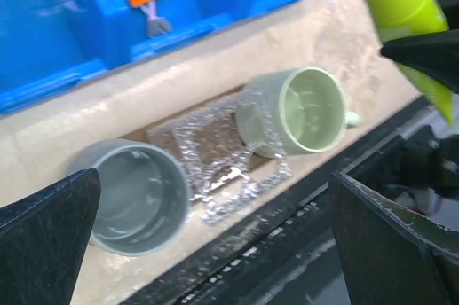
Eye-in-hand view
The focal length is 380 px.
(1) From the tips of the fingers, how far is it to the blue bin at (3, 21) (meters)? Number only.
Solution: 0.327
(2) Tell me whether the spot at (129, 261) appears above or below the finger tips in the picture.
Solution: below
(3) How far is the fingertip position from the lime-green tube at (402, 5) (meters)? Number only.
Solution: 0.125
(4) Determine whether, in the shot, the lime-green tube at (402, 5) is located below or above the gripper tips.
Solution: above
